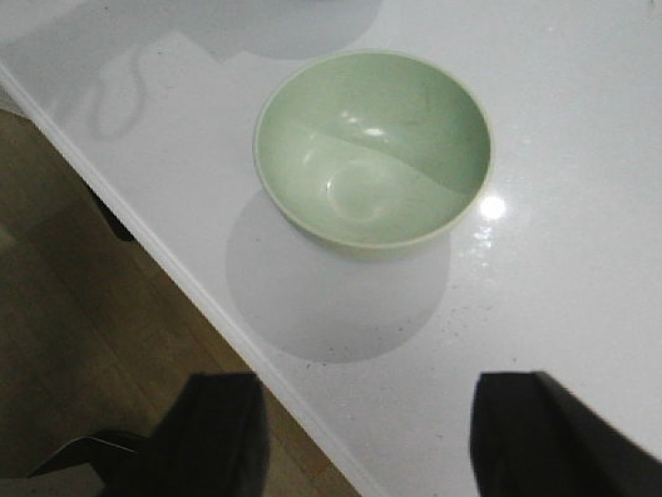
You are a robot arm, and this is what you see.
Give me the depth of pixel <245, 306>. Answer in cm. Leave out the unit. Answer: 36.2
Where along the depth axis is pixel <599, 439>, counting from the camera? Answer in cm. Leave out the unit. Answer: 8.5
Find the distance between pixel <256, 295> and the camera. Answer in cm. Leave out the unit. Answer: 36.5
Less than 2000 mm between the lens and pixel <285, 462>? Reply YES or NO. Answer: YES
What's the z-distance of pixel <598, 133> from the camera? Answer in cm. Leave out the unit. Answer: 41.8
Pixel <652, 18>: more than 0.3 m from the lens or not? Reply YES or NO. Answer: YES
